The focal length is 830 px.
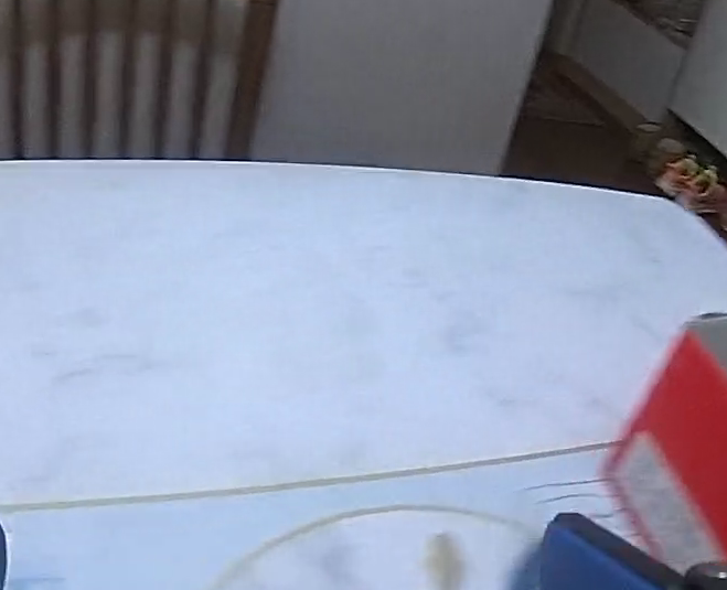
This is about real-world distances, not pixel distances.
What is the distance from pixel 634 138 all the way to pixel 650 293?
89.29 inches

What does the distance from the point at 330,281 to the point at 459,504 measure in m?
0.18

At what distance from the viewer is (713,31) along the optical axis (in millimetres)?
2462

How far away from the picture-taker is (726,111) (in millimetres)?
2466

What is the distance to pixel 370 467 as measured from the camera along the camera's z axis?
0.42 m

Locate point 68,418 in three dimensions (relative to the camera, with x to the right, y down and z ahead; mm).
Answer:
(-148, 62, 395)

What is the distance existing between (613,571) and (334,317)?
1.299 ft

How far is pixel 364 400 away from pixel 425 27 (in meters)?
1.04

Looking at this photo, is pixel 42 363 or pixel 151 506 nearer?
pixel 151 506

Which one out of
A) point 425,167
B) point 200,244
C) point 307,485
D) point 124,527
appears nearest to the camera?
point 124,527

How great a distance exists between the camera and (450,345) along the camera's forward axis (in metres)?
0.51

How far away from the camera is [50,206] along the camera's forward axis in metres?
0.53

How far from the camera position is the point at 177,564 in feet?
1.13

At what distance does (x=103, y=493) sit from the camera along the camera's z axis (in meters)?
0.36

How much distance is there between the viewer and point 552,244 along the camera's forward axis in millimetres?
631

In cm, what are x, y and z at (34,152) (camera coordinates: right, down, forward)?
(-47.6, -21.2, 112.6)

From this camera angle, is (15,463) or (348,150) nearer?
(15,463)

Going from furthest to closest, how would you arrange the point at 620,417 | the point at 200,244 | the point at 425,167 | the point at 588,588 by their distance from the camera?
the point at 425,167, the point at 200,244, the point at 620,417, the point at 588,588

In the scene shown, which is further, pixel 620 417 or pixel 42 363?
pixel 620 417

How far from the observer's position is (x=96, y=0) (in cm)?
104.3

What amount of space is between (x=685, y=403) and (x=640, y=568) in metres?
0.30

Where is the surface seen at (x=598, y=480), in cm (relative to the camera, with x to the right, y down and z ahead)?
(13.4, 10.3, 44.3)

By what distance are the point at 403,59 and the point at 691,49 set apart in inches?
64.97
